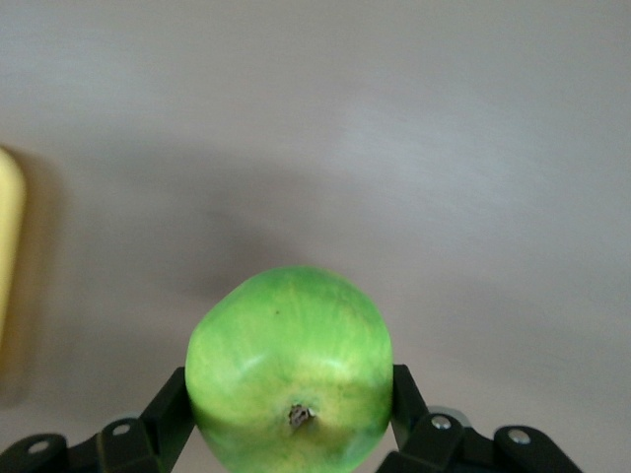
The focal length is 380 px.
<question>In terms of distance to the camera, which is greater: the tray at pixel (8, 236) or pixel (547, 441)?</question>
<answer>The tray at pixel (8, 236) sits farther back.</answer>
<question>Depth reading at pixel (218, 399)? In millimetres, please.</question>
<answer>It's roughly 122 millimetres from the lens.</answer>
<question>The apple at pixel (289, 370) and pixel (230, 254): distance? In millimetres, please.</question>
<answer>Roughly 234 millimetres in a straight line.</answer>
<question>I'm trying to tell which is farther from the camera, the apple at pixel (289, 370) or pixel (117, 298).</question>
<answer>Pixel (117, 298) is further.</answer>
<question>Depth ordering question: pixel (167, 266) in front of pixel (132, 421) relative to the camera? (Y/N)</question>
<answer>N</answer>
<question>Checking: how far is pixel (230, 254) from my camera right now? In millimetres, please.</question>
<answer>I'd estimate 340 millimetres.</answer>
